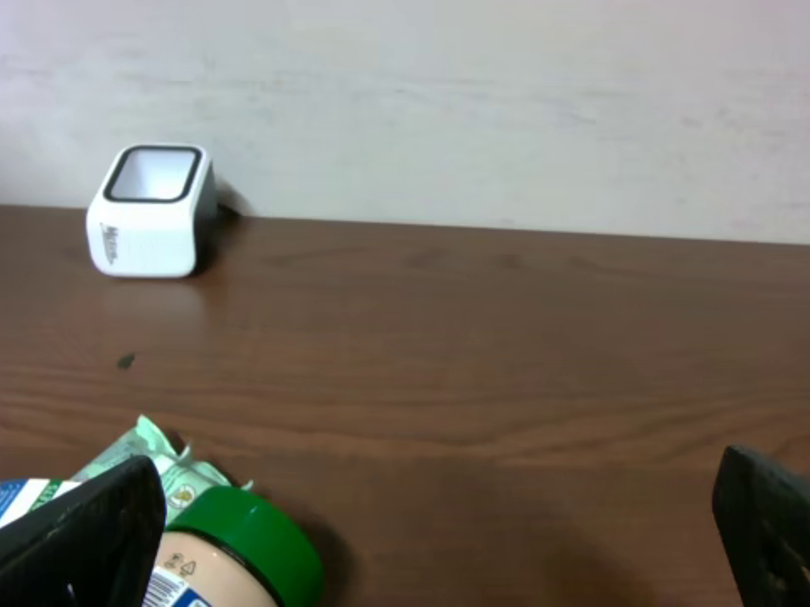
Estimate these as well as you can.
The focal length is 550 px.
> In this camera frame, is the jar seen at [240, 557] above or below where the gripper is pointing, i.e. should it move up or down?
Needs to go down.
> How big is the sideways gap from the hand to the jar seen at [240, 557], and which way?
Just about 2.7 in left.
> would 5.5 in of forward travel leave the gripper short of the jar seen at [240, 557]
no
